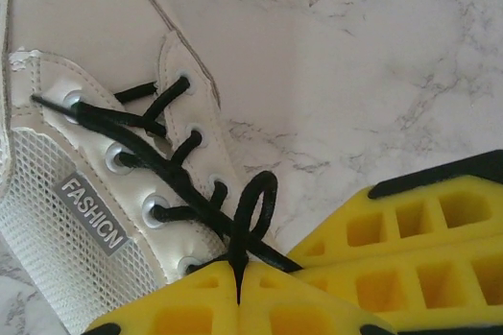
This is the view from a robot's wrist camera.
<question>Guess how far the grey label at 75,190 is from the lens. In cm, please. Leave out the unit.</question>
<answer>11.0</answer>
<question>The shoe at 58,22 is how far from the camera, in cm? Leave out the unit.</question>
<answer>11.5</answer>
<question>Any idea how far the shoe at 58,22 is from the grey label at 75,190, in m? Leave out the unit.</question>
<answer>0.052</answer>
